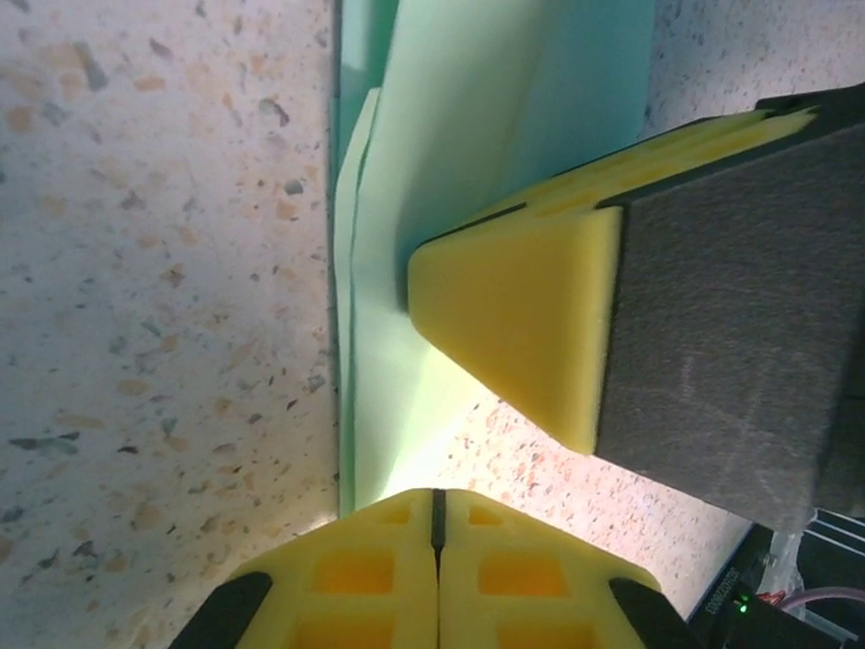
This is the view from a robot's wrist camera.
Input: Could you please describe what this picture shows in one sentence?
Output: A close-up view shows yellow gripper fingers at the bottom edge, another yellow and dark grey gripper-like device on the right, and a pale green, sheet-like item lying on a speckled surface.
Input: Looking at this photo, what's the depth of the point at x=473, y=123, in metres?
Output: Around 0.099 metres.
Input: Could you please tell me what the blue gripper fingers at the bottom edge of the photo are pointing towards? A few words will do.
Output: Those fingers are yellow, pointing towards the green item.
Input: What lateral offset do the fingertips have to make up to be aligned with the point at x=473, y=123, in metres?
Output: Right by 0.006 metres.
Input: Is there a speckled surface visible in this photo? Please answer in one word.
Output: Yes
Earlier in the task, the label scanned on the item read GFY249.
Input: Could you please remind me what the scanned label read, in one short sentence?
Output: The scanned label read GFY249.
